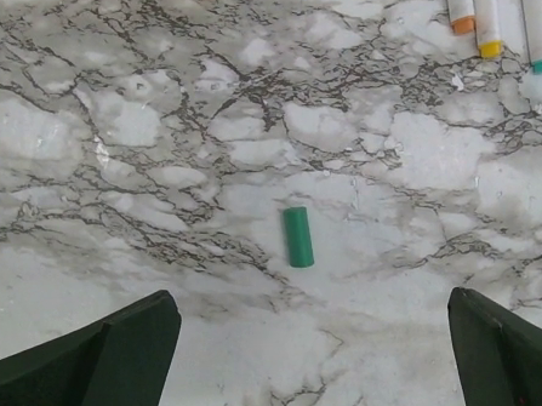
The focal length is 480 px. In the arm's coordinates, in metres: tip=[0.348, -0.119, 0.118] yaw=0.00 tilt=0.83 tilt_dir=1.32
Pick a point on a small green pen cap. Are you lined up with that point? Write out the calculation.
Small green pen cap: pixel (297, 238)
Spot straight below the gripper: (267, 261)
Gap right in the image ≈ 0.015 m
Gap up in the image ≈ 0.012 m
Image right, in the arm's axes = (cos(yaw), sin(yaw)) = (cos(0.00), sin(0.00)) = (1.000, 0.000)
Image up, in the arm's axes = (-sin(yaw), cos(yaw)) = (0.000, 1.000)
Move = gap right × image right + gap up × image up = 0.015 × (1.000, 0.000) + 0.012 × (0.000, 1.000) = (0.015, 0.012) m
New position = tip + move = (0.348, -0.119) + (0.015, 0.012) = (0.363, -0.107) m
Length of the move = √(0.015² + 0.012²) = 0.019 m
Lined up (within 0.02 m)? 0.019 < 0.02, so yes
